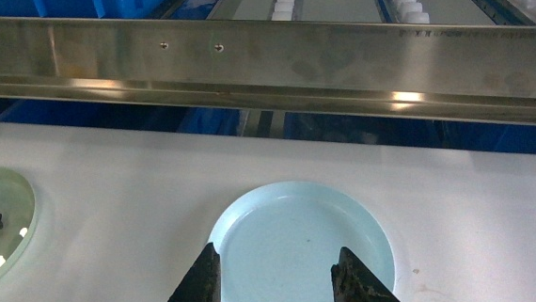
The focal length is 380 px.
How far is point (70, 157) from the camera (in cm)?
51.1
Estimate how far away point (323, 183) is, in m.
0.455
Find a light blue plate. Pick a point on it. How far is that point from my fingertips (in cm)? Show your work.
Where the fingertips would meet: at (274, 255), depth ≈ 10.1 cm
Light blue plate: at (279, 238), depth ≈ 40.3 cm
Ahead = object depth - fingertip depth = 40.3 - 10.1 = 30.2 cm
Right of the fingertips ≈ 3.3 cm
Down from the fingertips ≈ 5.0 cm
Distance = sqrt(ahead^2 + right^2 + down^2) = sqrt(30.2^2 + 3.3^2 + 5.0^2) = 30.8 cm
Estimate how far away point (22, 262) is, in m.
0.405
